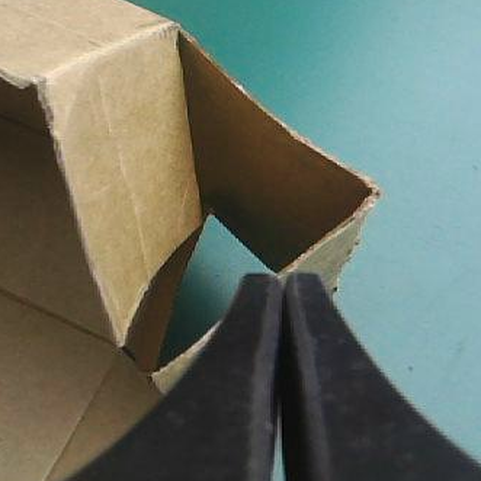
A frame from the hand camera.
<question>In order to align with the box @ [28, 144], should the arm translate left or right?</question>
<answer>left</answer>
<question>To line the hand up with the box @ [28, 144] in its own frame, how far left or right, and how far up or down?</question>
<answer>0.158 m left, 0.093 m down</answer>
